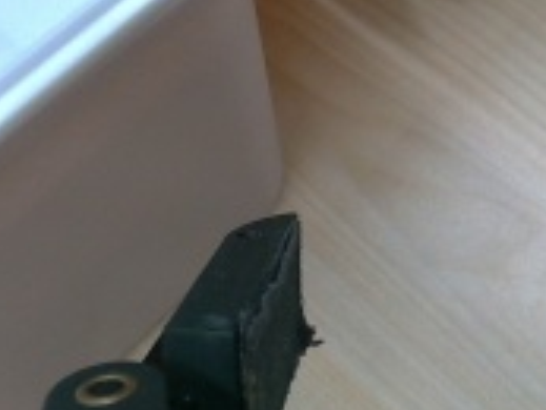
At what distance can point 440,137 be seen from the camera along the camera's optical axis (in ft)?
0.773

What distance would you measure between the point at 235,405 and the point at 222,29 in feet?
0.250

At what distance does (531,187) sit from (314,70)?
0.289ft

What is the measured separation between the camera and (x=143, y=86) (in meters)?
0.124

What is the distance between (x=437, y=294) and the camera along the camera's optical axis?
0.709ft

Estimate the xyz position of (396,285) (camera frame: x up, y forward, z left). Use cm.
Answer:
(-2.6, 21.9, -4.0)

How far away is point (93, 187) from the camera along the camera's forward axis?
136 mm

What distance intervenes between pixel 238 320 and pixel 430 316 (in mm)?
150

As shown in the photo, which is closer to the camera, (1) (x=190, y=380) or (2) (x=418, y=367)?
(1) (x=190, y=380)

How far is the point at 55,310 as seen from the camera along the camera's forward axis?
0.528 ft

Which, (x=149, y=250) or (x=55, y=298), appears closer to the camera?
(x=55, y=298)

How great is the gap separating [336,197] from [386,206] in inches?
0.68

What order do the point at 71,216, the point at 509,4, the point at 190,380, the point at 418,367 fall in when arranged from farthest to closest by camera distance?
the point at 509,4, the point at 418,367, the point at 71,216, the point at 190,380

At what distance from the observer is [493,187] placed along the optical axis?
22.7 centimetres

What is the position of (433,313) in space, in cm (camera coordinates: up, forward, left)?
(-3.5, 21.4, -5.2)

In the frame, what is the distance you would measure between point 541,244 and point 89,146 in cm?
15.3

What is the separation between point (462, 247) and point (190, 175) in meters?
0.101

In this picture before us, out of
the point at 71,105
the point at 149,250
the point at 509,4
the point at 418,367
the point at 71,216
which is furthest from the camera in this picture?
the point at 509,4

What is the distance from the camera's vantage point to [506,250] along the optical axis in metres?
0.218

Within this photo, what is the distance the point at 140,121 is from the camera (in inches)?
5.17

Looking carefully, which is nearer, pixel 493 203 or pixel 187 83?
pixel 187 83

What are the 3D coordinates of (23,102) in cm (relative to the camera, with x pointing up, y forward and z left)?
(1.5, 10.7, 3.5)

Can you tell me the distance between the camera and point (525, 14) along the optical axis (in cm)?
25.0
